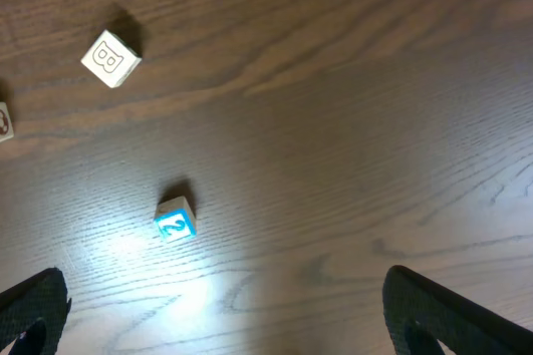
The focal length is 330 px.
The block at (109,59) width?

3.2 centimetres.

Camera distance of the block at (109,59)?

24.0 centimetres.

